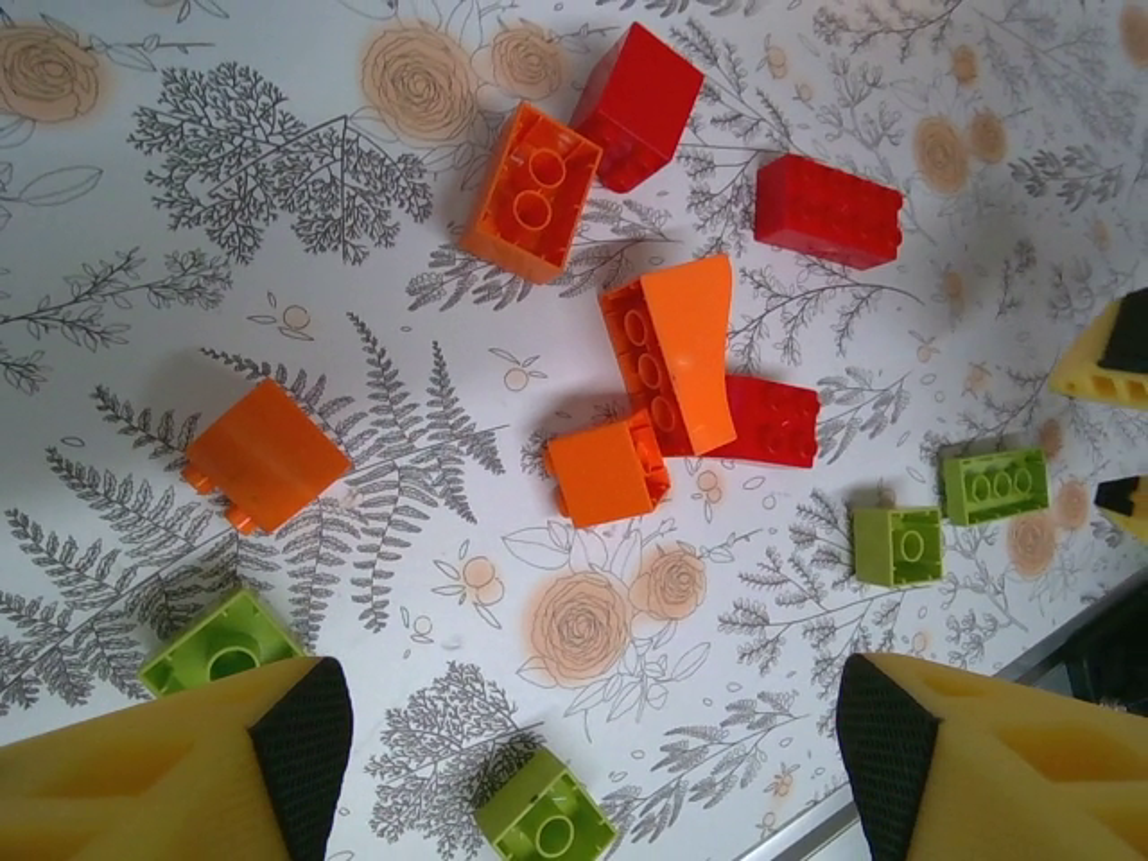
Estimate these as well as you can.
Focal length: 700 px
The orange square brick seen at column 264, row 452 has a depth from the camera of 18.2 cm.
For the orange square brick seen at column 264, row 452, the width is 3.2 cm.
